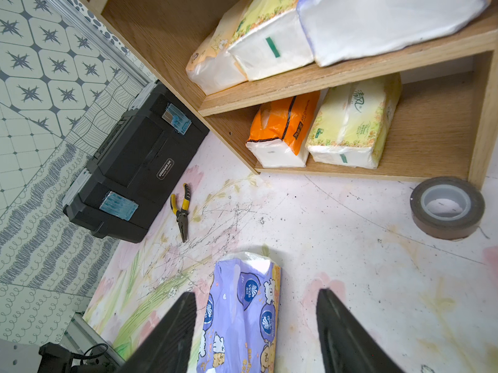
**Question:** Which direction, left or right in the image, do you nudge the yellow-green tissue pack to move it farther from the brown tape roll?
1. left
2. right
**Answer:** 1

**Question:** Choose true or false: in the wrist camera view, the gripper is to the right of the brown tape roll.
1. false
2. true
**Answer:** 1

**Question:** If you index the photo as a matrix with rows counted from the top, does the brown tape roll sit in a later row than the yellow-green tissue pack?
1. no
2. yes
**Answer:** 2

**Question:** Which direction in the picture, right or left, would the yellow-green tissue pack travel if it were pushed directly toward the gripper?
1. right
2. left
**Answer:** 2

